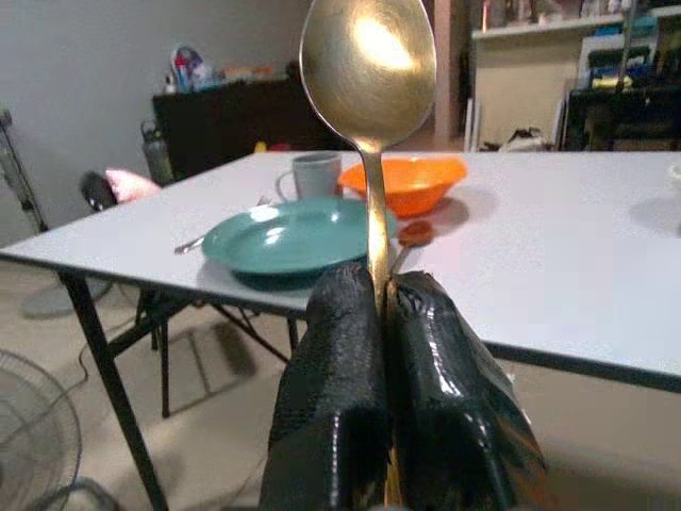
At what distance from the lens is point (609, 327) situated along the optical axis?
0.354m

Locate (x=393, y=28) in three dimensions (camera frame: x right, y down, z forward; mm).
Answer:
(14, -64, 119)

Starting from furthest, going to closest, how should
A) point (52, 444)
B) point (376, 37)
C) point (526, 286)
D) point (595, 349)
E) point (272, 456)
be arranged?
point (52, 444) → point (526, 286) → point (595, 349) → point (376, 37) → point (272, 456)

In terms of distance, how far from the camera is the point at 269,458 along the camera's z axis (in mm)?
63

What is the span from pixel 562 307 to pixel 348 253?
22.7 cm

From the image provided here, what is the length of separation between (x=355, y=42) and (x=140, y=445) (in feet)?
3.018

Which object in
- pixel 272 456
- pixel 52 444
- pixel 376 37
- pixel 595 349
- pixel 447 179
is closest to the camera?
pixel 272 456

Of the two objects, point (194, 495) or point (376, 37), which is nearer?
point (376, 37)

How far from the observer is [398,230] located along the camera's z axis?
0.559m

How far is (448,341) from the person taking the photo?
6.6cm

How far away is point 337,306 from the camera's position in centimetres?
7.5

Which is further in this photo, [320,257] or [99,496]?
[99,496]

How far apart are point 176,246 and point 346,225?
0.237 meters

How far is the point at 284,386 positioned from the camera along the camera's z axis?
68 mm

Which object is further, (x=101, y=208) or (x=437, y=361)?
(x=101, y=208)

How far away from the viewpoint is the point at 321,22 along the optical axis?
0.392 ft

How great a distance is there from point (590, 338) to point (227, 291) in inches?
13.46

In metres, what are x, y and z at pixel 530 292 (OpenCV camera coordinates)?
(0.181, 0.034, 0.413)

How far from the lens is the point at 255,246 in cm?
53.7

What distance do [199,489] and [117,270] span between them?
2.225 feet

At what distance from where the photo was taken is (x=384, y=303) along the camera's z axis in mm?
92

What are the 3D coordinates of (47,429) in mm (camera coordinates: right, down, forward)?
(-573, 334, 830)

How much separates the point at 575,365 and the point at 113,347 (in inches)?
29.66
